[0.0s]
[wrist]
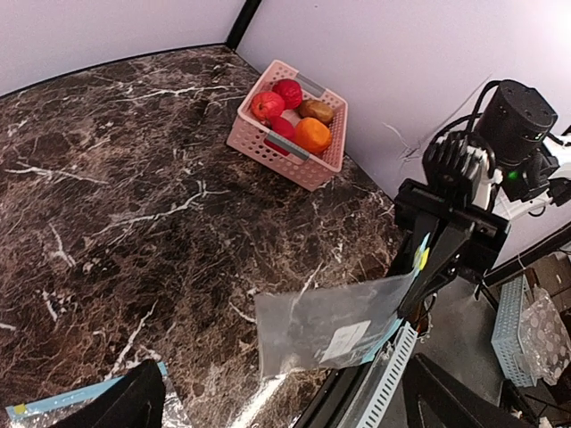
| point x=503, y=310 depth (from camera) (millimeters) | 654 |
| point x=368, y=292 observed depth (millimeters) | 186 |
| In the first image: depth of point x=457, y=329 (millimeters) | 591 |
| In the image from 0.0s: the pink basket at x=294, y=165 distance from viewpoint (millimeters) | 548 |
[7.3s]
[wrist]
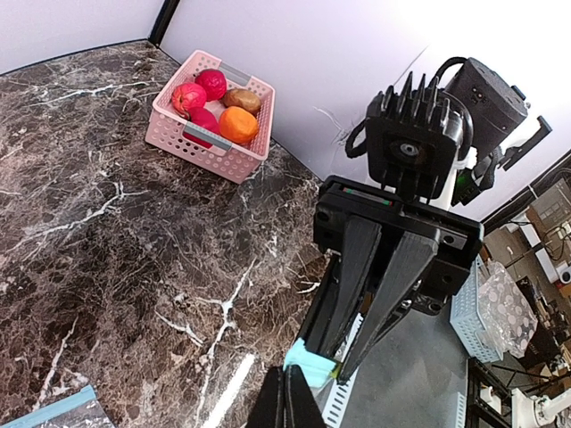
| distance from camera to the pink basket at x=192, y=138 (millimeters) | 471 |
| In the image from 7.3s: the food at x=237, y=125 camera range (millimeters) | 569 |
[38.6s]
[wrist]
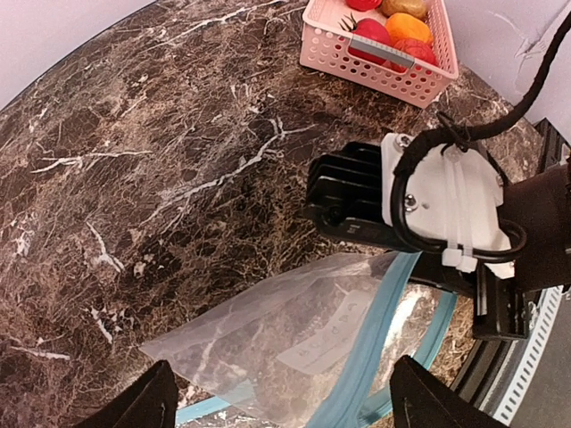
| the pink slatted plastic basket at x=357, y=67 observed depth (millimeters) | 358 |
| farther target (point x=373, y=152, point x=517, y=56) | point x=517, y=56 |
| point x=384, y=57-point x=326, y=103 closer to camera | point x=384, y=57 |
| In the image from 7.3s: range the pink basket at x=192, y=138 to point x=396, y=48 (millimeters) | 466 |
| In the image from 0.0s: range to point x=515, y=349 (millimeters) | 540 |
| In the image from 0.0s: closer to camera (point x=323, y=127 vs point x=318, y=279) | point x=318, y=279 |
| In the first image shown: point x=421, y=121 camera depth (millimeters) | 656 |
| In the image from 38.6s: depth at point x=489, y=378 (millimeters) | 263 |
